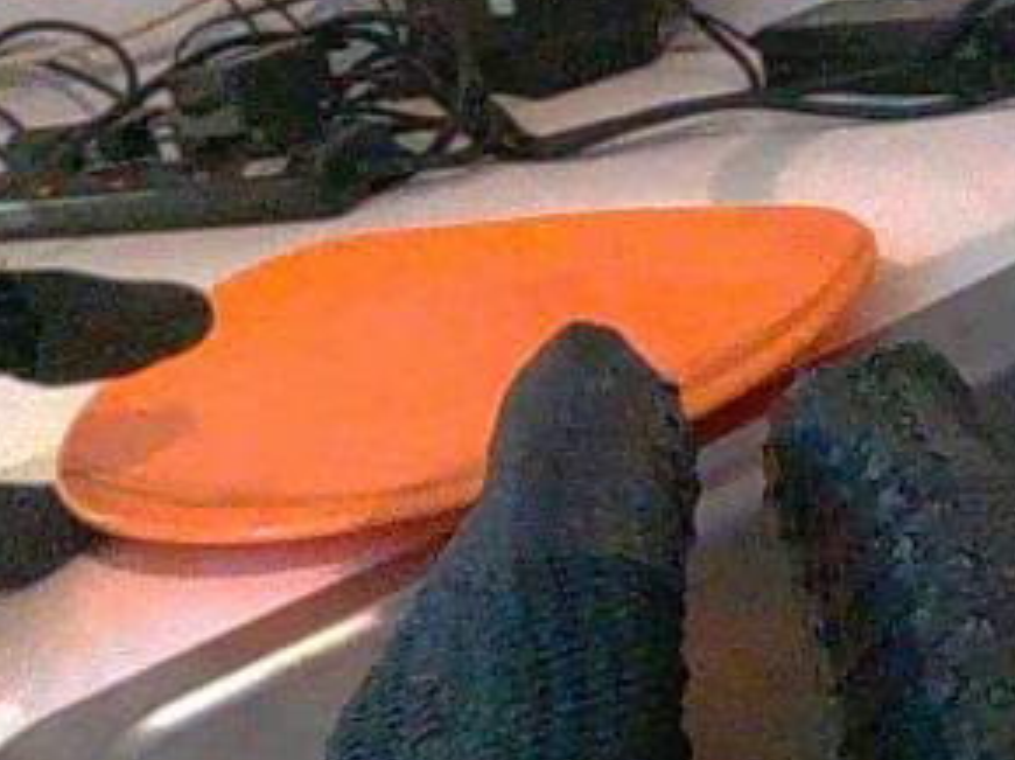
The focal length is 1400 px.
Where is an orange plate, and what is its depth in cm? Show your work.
Pixel: (337, 401)
Edges: (72, 433), (857, 293)
Span in the image = sqrt((857 - 72)^2 + (433 - 293)^2) = 797 px
Actual span: about 21.9 cm
Distance = focal length * actual span / span in the image = 1400 * 21.9 / 797 = 38.5 cm
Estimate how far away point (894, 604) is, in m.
0.072
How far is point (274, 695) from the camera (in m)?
0.268
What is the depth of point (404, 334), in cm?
42.5
